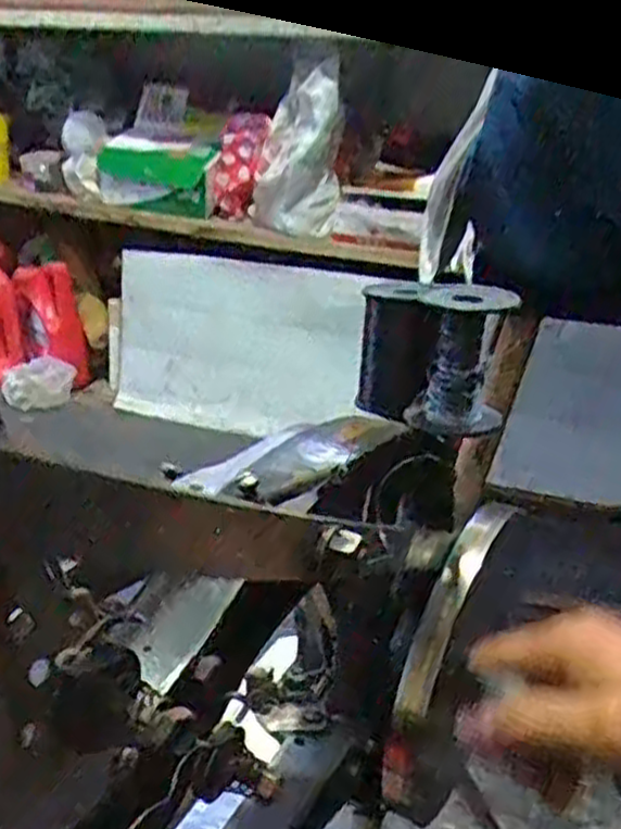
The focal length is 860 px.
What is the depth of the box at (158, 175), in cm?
155.7
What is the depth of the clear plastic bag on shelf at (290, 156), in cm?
139.2
